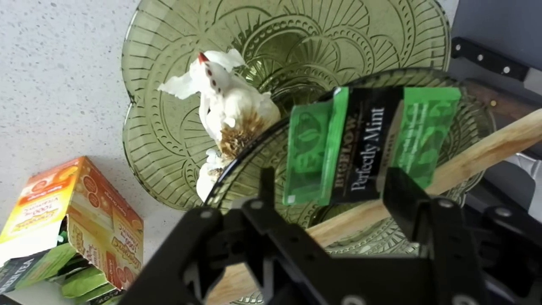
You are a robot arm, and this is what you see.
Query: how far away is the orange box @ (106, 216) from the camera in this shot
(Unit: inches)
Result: 13.9 inches
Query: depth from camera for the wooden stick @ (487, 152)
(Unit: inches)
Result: 7.3 inches
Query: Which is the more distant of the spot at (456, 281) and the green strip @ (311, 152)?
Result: The green strip @ (311, 152)
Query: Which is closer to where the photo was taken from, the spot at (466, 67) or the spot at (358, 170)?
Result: The spot at (358, 170)
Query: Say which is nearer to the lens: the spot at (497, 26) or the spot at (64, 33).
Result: The spot at (64, 33)
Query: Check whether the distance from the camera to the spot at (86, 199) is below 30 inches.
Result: Yes
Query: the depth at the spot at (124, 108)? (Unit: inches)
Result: 13.8 inches
